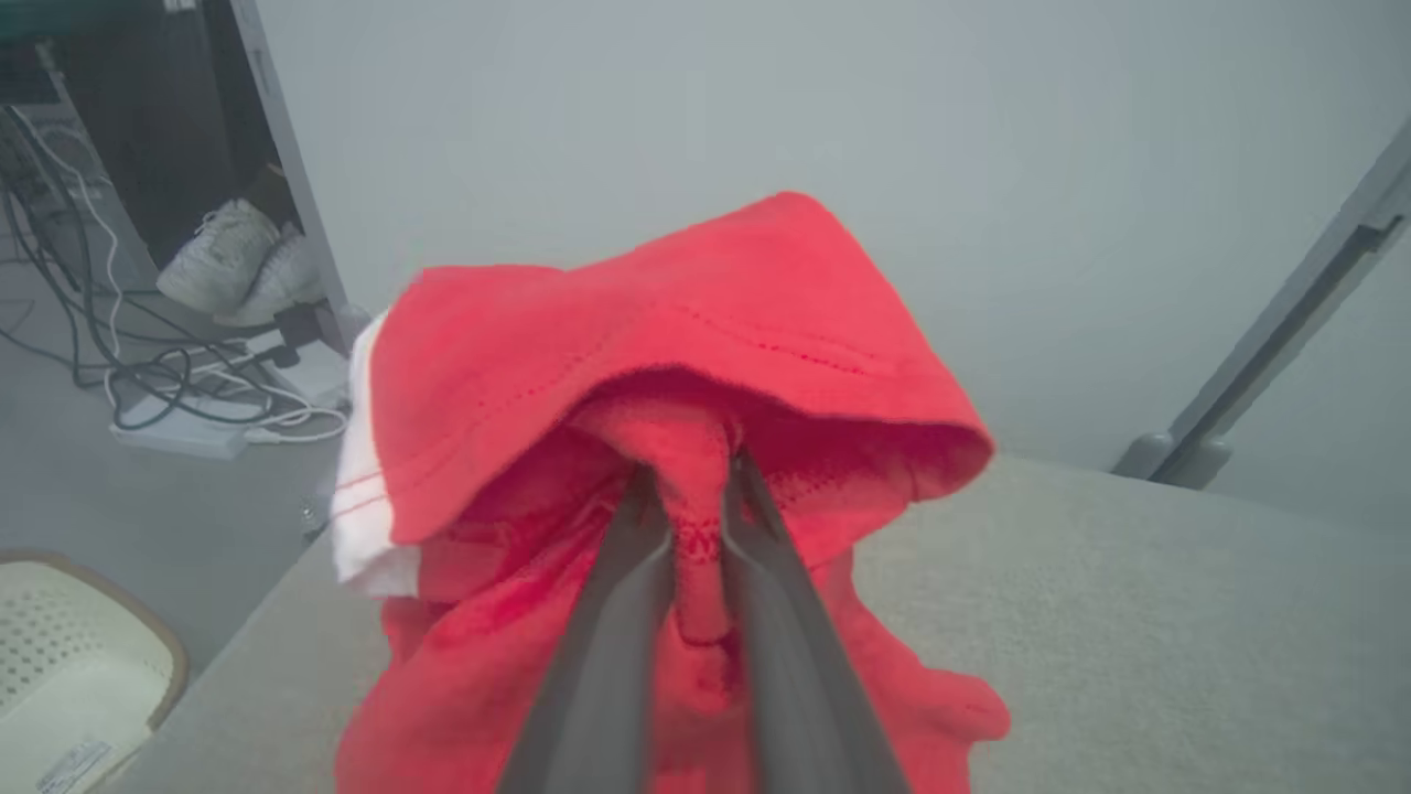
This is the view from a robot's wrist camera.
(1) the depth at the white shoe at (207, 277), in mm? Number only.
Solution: 860
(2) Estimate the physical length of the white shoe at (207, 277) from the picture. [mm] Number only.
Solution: 205
